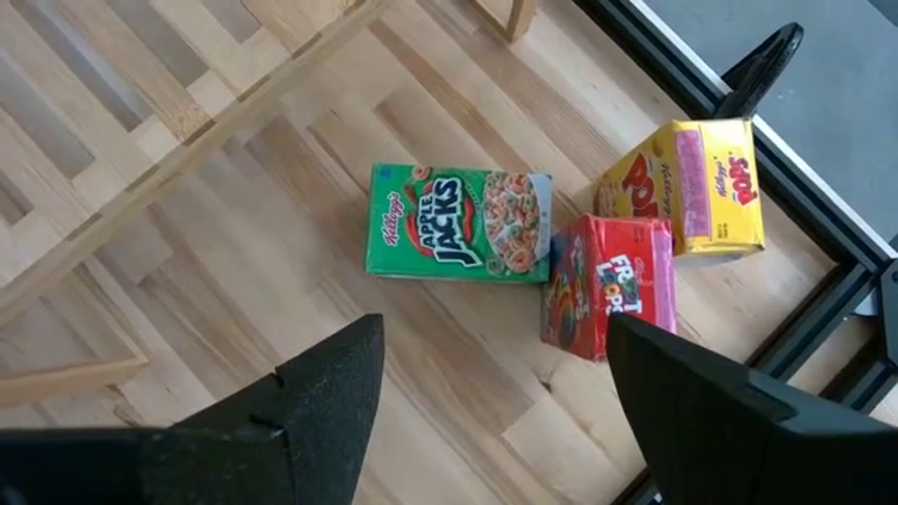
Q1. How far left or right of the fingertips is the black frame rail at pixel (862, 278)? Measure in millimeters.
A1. right: 286

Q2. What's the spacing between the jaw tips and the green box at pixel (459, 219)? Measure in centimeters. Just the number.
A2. 19.5

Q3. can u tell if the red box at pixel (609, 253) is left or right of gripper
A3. right

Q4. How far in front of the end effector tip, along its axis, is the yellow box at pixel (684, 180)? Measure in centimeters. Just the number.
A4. 13.1

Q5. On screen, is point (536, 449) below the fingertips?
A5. Yes

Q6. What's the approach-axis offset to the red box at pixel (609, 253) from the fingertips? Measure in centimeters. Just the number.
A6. 10.9

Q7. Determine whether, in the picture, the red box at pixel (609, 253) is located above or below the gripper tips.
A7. Above

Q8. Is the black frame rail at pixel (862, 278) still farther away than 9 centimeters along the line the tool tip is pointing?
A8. Yes

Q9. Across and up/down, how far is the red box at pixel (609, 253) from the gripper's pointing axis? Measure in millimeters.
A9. right: 62, down: 22

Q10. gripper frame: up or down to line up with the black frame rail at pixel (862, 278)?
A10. down

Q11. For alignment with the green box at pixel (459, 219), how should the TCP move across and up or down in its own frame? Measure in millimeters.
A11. left: 10, down: 29

